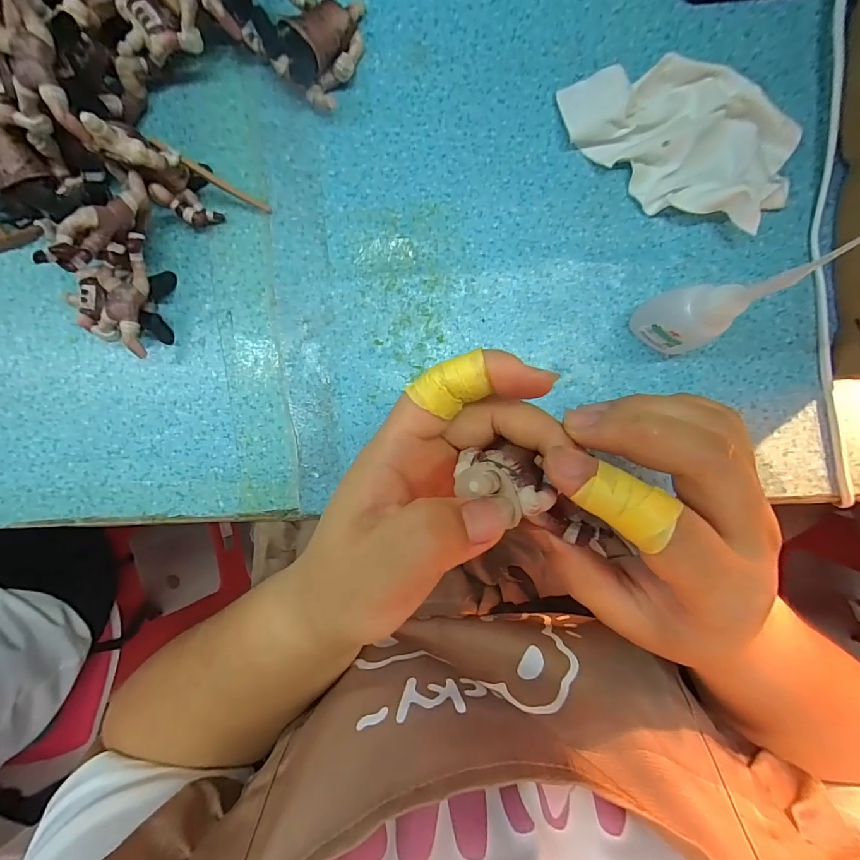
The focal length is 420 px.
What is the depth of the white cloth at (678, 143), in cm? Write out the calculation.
Edge pixels: (555, 95), (796, 150)
Actual size ≈ 13.0 cm
Size in pixels = √((796 - 555)² + (150 - 95)²) = 247 px
Distance from the camera = focal length × actual size / size in pixels = 420 × 13.0 / 247 = 22.1 cm
